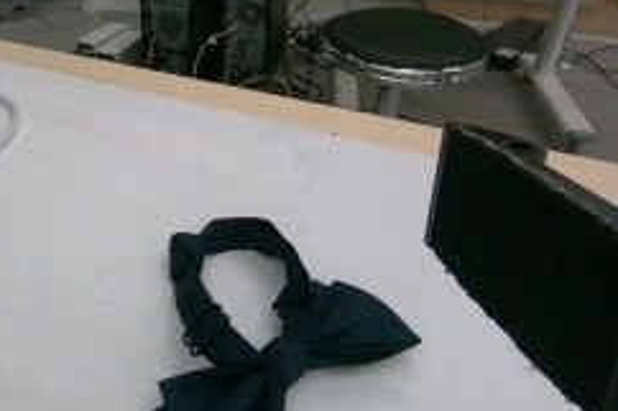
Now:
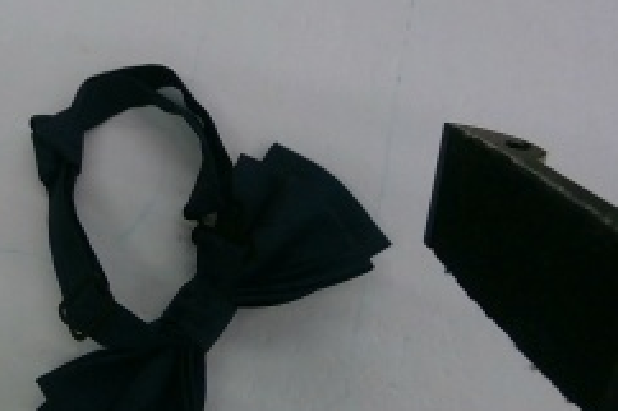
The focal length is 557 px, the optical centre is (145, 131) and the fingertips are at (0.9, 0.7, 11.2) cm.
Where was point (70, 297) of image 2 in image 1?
[193, 325]
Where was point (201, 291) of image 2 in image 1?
[286, 340]
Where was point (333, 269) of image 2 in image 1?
[380, 347]
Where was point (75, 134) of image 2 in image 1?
[200, 250]
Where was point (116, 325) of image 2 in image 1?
[226, 344]
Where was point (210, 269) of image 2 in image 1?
[293, 329]
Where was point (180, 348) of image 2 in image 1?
[271, 369]
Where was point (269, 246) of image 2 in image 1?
[335, 325]
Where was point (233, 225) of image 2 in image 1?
[310, 307]
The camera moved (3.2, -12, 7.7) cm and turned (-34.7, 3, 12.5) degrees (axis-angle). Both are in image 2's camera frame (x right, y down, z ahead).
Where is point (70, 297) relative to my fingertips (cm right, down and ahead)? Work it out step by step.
Match in image 1: (193, 325)
Lens distortion: small
Without the rotation = (193, 325) rotated by (34.7, -3, -12.5) degrees = (165, -33)
Disparity in y = -33 - 297 = -330 px
Pixels from centre = -33 - 131 = -164 px
Depth = (focal length · move down - pixels from centre · move ahead) / disparity = (557 · (-12) - (-164) · 7.7) / (-330) = (-6684 - (-1262.8)) / (-330) = -5421.2 / (-330) = 16.4 cm
Right of the camera = (x - centre x) · depth / focal length = (70 - 145) · 16.4 / 557 = -2.2 cm
Down from the camera = (y - centre y) · depth / focal length = (297 - 131) · 16.4 / 557 = 4.9 cm
Offset = (right, down, depth) - fingertips = (-2.2, 4.9, 16.4) - (0.9, 0.7, 11.2) = (-3.1, 4.2, 5.2) cm
Between the fingers? no
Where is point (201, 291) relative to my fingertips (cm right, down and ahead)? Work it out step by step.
Match in image 1: (286, 340)
Lens distortion: small
Without the rotation = (286, 340) rotated by (34.7, -3, -12.5) degrees = (256, -39)
Disparity in y = -39 - 291 = -330 px
Pixels from centre = -39 - 131 = -170 px
Depth = (focal length · move down - pixels from centre · move ahead) / disparity = (557 · (-12) - (-170) · 7.7) / (-330) = (-6684 - (-1309)) / (-330) = -5375 / (-330) = 16.3 cm
Right of the camera = (x - centre x) · depth / focal length = (201 - 145) · 16.3 / 557 = 1.6 cm
Down from the camera = (y - centre y) · depth / focal length = (291 - 131) · 16.3 / 557 = 4.7 cm
Offset = (right, down, depth) - fingertips = (1.6, 4.7, 16.3) - (0.9, 0.7, 11.2) = (0.7, 4.0, 5.1) cm
Between the fingers? no
